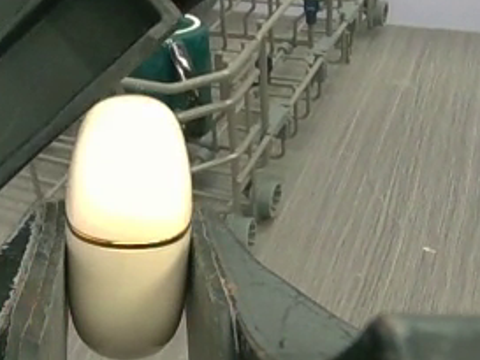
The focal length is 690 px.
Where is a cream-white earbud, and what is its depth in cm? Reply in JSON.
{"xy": [129, 201], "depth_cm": 11.7}
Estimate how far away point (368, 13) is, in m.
0.731
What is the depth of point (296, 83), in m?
0.633
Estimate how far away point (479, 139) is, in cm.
56.7
